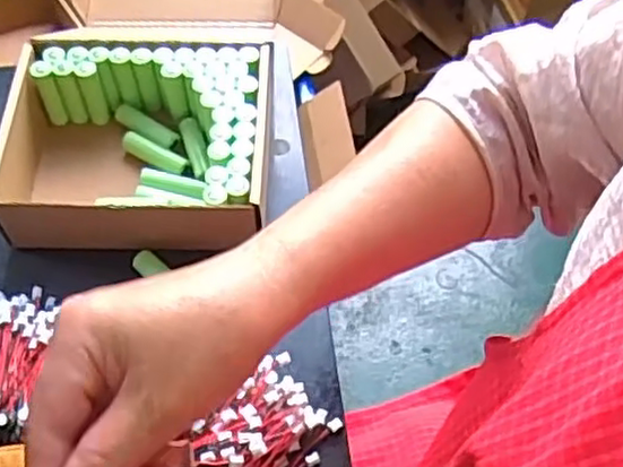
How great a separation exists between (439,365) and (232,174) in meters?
0.888

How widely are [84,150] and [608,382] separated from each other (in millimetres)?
397

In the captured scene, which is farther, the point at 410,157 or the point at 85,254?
the point at 85,254

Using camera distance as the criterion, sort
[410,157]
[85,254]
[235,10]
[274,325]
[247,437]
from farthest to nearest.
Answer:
[235,10] → [85,254] → [247,437] → [410,157] → [274,325]

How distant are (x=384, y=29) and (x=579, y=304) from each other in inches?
46.63

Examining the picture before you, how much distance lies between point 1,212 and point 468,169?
27.2 cm

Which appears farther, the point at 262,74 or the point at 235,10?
the point at 235,10

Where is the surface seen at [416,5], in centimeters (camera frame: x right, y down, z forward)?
(22.7, -49.4, 166.5)

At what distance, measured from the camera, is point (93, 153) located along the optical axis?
0.532 meters

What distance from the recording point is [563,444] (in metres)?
0.252

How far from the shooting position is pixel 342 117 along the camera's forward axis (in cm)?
100.7

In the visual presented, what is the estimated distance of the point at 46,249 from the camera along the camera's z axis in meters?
0.490

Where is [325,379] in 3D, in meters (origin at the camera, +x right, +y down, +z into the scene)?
(0.008, 0.084, 0.440)

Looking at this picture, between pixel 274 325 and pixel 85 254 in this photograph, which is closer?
pixel 274 325

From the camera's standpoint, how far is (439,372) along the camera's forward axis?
1266mm

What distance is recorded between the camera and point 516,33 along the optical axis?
1.247ft

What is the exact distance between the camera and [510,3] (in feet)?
4.510

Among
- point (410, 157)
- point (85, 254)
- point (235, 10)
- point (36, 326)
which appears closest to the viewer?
point (410, 157)

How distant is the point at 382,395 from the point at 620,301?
3.381ft

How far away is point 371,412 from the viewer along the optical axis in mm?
568

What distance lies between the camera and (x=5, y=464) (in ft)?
1.037

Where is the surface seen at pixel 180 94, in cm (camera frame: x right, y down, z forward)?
(-9.0, -9.5, 52.3)

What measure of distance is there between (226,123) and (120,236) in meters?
0.097
